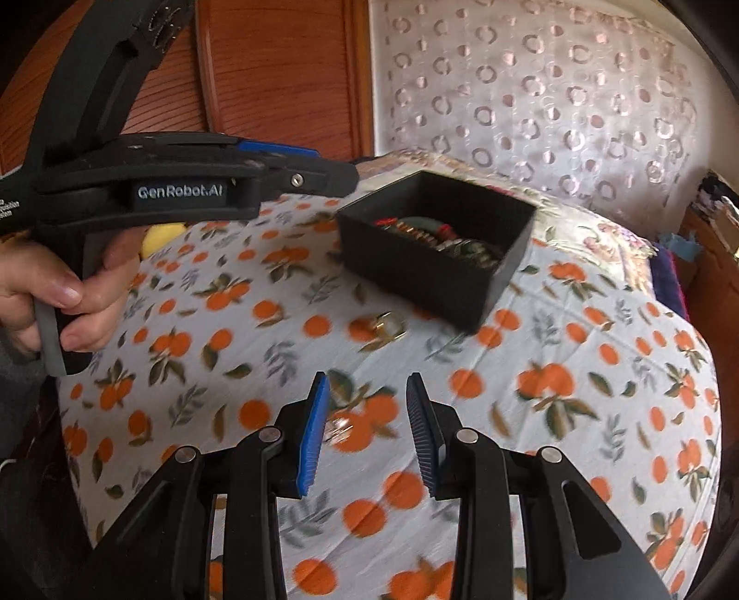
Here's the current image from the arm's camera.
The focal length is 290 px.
The z-distance from the camera to point (433, 143) is one thousand eight hundred fifty-nine millimetres.
Between point (177, 249) and point (390, 280), the one closer to the camera is point (390, 280).
The distance between the lens and point (456, 332) is one hundred ninety millimetres.
Comparing point (530, 178) and point (607, 282), the more distant object is point (530, 178).
The range from the camera to point (295, 177) is one hundred seven millimetres.
distance from point (390, 280) to point (433, 143) is roughly two thousand one hundred twenty-eight millimetres
